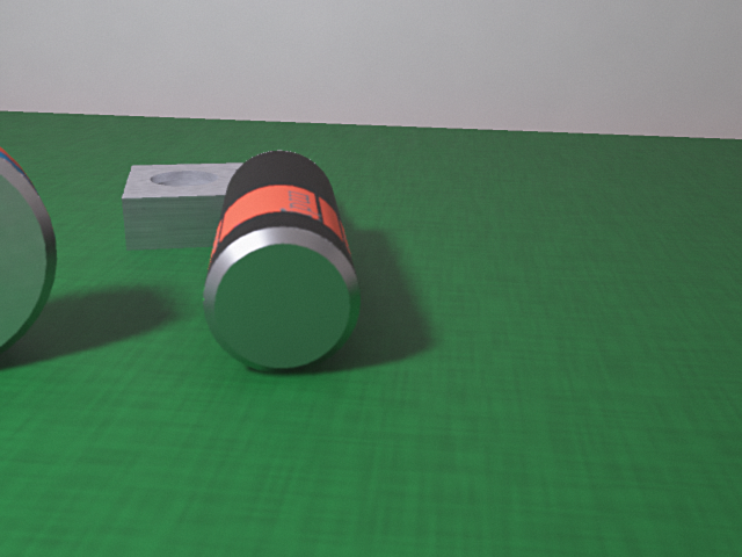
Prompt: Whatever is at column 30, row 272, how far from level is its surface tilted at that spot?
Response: Roughly 90 degrees.

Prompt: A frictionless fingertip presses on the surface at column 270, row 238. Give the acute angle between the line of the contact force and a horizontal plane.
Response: Roughly 43 degrees.

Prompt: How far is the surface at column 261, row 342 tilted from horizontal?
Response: Roughly 90 degrees.

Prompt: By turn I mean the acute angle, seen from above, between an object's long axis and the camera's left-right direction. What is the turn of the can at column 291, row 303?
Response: Roughly 84 degrees.

